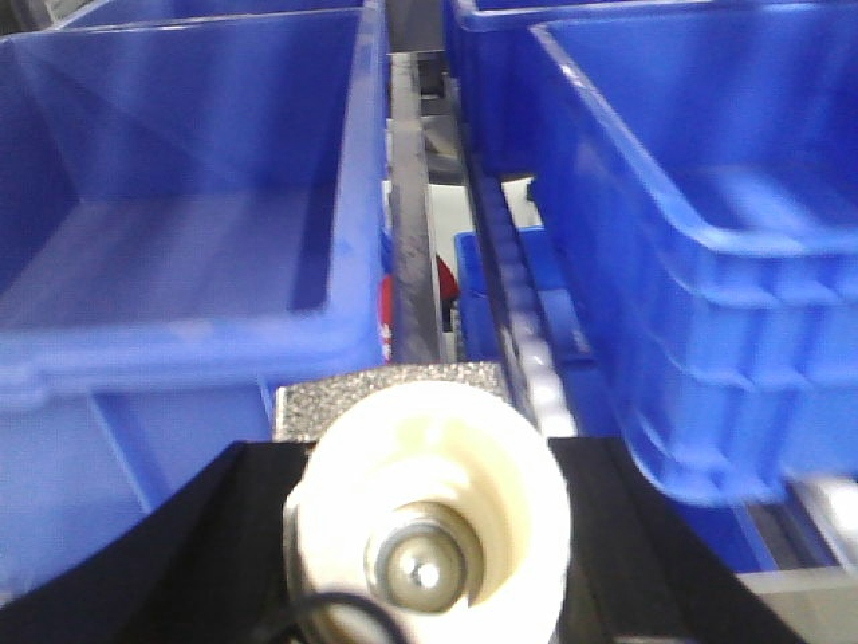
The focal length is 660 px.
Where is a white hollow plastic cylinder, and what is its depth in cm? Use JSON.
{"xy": [445, 446], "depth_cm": 9.7}
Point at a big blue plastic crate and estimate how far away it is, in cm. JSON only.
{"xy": [192, 171], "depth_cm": 69.9}
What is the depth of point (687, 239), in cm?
29.6
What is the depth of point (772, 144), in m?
0.671
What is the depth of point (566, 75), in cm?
47.3
